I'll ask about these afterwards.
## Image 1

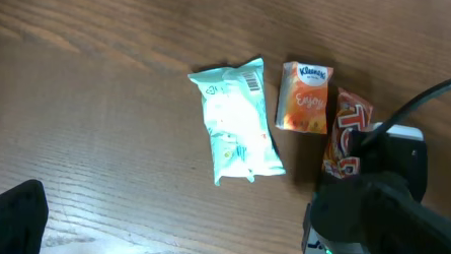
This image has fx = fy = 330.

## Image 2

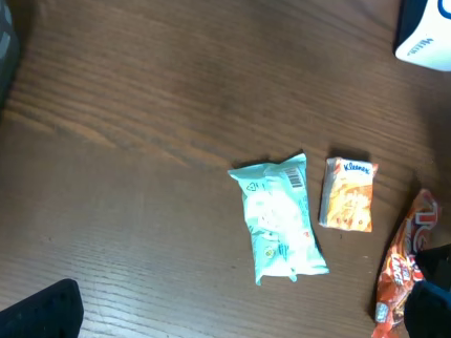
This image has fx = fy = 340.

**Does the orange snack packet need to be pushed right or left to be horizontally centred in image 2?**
left

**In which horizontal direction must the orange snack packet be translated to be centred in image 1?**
left

